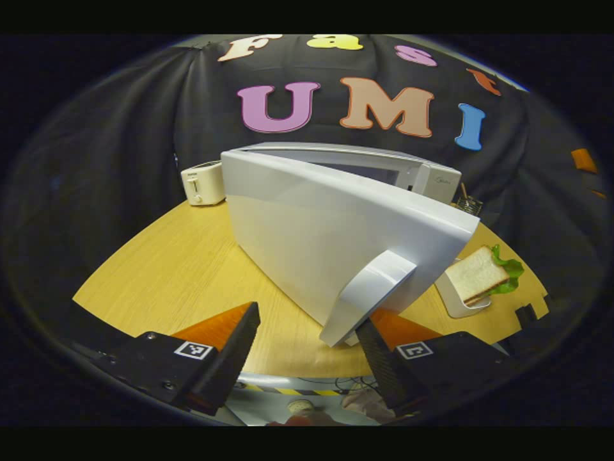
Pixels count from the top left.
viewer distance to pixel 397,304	0.12 meters.
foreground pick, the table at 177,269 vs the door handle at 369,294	The door handle.
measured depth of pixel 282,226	0.21 meters.
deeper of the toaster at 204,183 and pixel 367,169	The toaster at 204,183.
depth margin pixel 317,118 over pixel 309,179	0.49 meters.
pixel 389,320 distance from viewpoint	0.11 meters.
